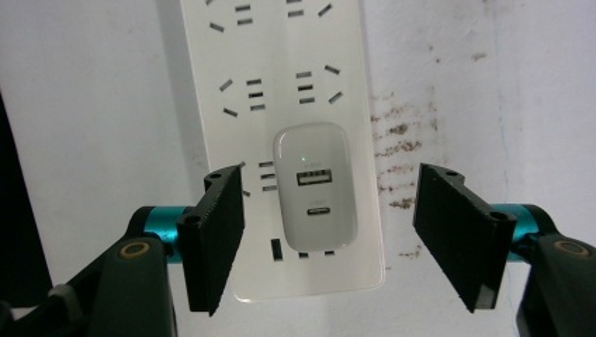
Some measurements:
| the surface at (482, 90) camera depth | 18cm |
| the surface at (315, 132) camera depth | 15cm |
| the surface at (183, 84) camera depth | 18cm |
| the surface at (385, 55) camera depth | 18cm |
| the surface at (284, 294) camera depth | 17cm |
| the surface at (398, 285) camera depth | 19cm |
